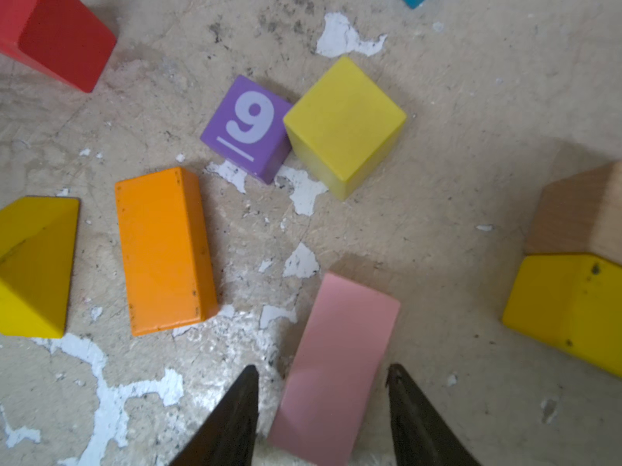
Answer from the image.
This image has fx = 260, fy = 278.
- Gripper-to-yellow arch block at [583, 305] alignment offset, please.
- 0.080m to the right; 0.034m up
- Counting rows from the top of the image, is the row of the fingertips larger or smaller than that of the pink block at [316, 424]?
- smaller
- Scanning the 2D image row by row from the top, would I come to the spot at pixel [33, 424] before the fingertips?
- no
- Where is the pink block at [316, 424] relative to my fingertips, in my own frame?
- 0.001m to the left; 0.012m down; 0.007m back
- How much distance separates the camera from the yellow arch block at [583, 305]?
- 0.079m
